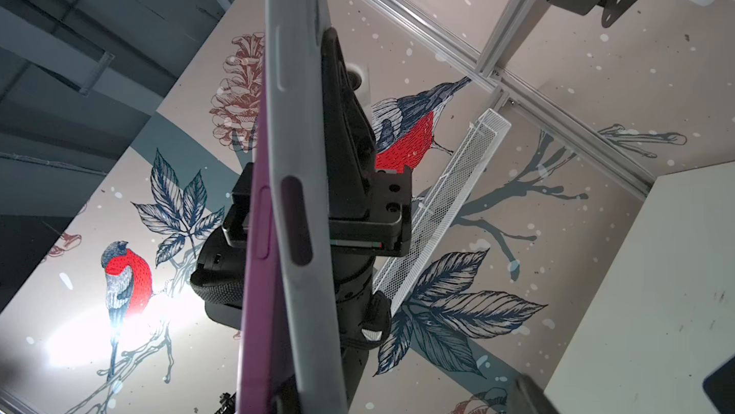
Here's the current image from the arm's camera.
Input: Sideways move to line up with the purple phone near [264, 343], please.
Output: left by 3.5 centimeters
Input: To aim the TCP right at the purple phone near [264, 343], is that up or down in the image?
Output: up
